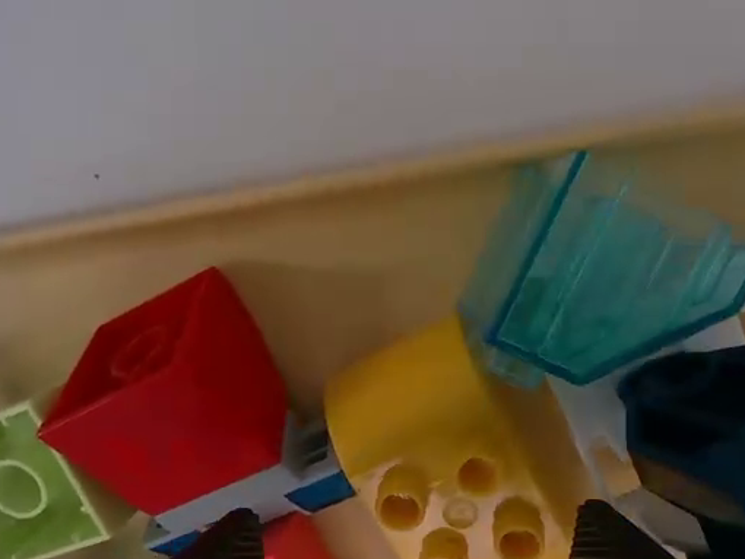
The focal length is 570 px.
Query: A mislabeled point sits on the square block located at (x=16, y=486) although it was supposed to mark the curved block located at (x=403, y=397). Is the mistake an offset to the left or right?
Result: left
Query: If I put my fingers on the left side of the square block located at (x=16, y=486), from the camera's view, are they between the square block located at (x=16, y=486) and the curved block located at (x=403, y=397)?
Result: no
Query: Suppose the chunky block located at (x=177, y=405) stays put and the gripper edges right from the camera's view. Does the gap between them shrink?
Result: no
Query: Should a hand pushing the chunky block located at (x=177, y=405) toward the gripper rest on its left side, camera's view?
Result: yes
